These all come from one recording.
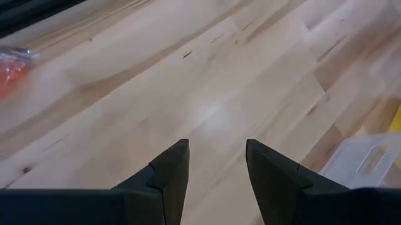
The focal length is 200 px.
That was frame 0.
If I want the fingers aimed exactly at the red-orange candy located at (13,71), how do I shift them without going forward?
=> That's 18.4 cm left and 2.9 cm up.
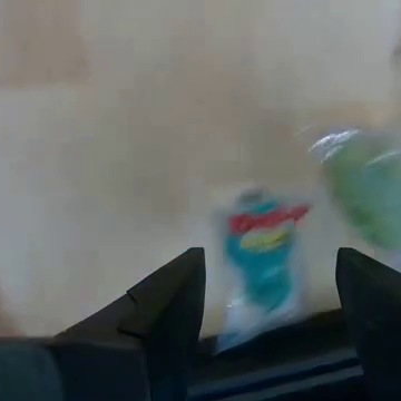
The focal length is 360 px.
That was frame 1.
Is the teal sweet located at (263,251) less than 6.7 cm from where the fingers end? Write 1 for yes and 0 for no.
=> 1
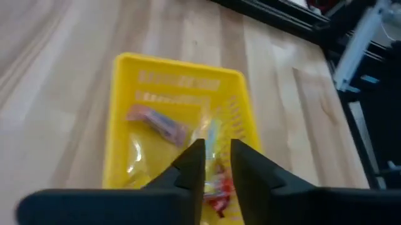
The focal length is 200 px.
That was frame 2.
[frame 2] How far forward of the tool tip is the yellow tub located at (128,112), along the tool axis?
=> 7.0 cm forward.
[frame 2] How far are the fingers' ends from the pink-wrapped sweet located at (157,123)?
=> Close to 9.2 cm.
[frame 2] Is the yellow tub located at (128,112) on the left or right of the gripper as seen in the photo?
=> Pretty sure it's left.
